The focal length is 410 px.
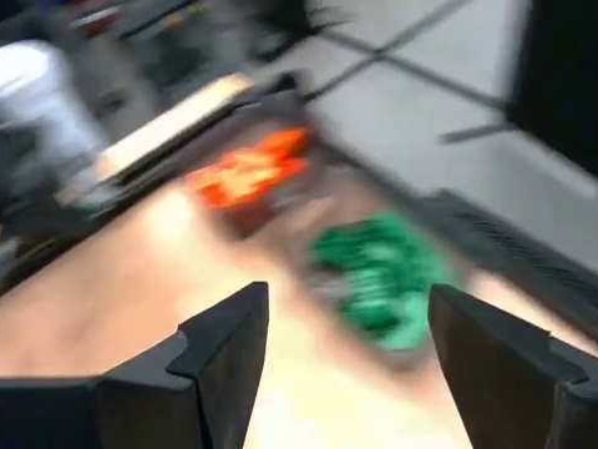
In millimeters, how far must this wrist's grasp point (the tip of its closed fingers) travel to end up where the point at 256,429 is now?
349

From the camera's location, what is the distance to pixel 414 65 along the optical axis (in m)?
2.087

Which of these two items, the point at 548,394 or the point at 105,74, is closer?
the point at 548,394

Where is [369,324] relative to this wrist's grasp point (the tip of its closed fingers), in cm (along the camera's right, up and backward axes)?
(5.5, -8.0, -28.6)

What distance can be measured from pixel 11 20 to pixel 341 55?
2.060 metres

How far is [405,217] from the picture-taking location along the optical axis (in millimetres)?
487

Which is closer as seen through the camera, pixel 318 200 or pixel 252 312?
pixel 252 312

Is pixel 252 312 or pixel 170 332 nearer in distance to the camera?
pixel 252 312

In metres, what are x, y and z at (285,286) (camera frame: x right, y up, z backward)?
(-0.015, -0.075, -0.490)

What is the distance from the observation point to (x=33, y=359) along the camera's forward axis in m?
0.519

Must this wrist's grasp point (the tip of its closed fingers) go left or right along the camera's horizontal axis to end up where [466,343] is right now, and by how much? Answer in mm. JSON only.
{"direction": "right", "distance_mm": 21}

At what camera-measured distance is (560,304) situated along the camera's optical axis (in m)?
0.379

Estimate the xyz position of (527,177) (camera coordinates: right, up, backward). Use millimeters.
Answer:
(871, 178, -1486)

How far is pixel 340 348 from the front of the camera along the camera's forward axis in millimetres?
425

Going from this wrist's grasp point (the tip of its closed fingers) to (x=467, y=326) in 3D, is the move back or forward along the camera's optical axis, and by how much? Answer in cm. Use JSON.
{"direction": "back", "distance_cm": 2.6}

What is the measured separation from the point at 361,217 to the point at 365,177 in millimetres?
63

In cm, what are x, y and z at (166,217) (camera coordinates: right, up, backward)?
(-20.1, 1.0, -61.9)

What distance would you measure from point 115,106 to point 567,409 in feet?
9.324

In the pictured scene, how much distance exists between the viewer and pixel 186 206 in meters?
0.622

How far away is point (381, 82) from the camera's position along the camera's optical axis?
2068 mm

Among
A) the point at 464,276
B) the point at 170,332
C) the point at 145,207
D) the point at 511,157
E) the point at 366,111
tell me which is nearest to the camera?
the point at 464,276

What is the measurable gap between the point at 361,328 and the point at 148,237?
0.359 metres

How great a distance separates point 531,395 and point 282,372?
38.9cm

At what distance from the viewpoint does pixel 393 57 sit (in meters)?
2.171

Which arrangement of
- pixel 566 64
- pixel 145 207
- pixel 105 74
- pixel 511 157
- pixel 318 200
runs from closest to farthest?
pixel 318 200, pixel 145 207, pixel 566 64, pixel 511 157, pixel 105 74

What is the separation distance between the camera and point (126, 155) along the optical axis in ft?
2.406

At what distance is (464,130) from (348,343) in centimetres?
154.9
